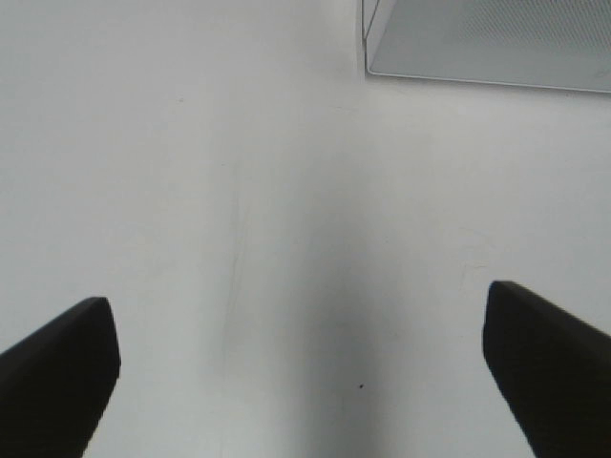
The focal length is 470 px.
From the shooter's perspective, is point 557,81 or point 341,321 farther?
point 557,81

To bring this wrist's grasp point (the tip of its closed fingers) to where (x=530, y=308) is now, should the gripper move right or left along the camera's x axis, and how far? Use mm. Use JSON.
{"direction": "right", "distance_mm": 49}

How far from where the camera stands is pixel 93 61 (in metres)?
0.387

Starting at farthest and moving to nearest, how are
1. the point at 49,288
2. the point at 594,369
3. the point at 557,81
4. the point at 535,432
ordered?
the point at 557,81, the point at 49,288, the point at 535,432, the point at 594,369

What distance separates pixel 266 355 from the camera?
0.338 m

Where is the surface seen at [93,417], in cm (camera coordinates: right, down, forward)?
(-4.8, 4.7, 10.8)

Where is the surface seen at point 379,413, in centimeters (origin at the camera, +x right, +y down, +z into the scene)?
(5.3, 14.4, 33.3)

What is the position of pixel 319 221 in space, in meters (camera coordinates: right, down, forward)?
(0.012, 0.011, 0.366)

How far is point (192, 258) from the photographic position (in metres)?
0.352

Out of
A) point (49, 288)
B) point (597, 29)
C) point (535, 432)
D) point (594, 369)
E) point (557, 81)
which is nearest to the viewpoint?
point (594, 369)

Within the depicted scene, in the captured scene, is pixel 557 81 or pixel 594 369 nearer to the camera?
pixel 594 369

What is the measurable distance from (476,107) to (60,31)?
1.152 feet

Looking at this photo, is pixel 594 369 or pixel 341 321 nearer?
pixel 594 369

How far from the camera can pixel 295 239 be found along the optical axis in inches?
14.20

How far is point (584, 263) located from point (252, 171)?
26.9 cm

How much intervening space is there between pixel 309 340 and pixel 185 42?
0.262 m

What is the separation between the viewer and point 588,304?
36.2 cm

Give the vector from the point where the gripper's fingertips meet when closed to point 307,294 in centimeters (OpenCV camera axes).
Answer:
(0.3, 3.3, 23.0)

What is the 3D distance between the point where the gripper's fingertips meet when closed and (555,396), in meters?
0.057

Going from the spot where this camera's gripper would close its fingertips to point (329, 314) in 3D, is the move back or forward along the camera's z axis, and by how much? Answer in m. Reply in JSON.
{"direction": "forward", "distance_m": 0.228}

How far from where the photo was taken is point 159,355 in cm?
33.4

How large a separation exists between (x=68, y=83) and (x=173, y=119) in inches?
3.49

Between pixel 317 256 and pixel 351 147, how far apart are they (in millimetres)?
94

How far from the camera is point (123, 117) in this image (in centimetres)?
37.7

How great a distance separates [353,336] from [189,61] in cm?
25.7

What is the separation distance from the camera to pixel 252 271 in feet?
1.157

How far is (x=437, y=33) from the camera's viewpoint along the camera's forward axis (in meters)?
0.318
